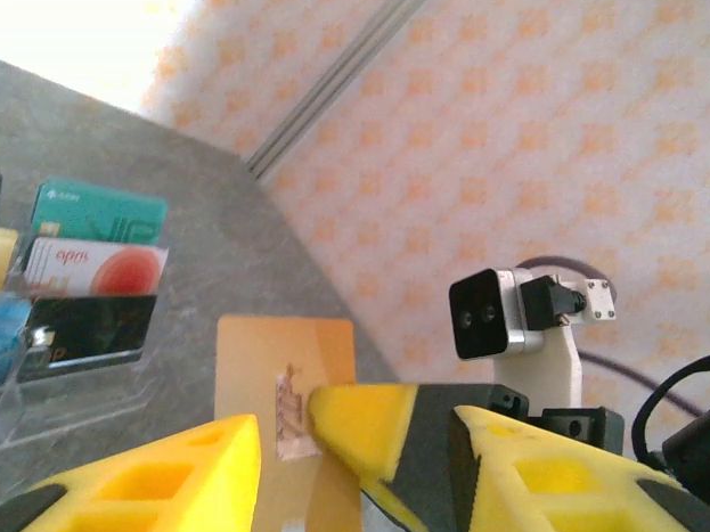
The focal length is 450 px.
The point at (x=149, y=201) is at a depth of 32.2 cm.
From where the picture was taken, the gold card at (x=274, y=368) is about 16.6 cm away.
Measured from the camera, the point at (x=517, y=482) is 6.3 cm away.
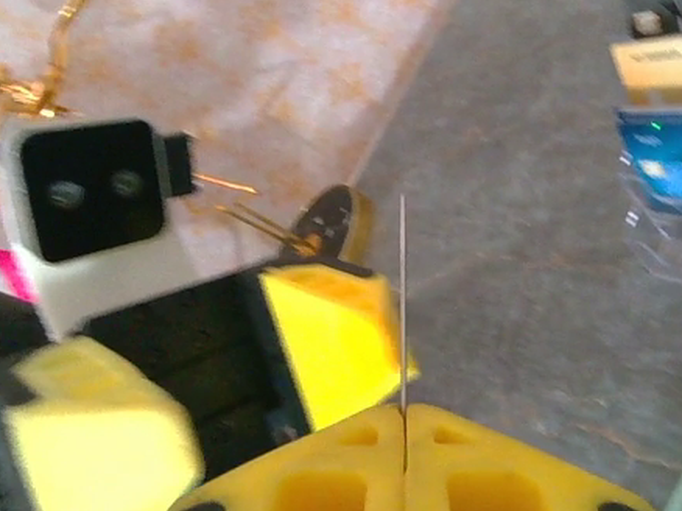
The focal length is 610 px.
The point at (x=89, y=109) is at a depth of 64.6 cm.
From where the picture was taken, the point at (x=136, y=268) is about 21.6 cm away.
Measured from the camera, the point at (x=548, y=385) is 33.4 cm away.
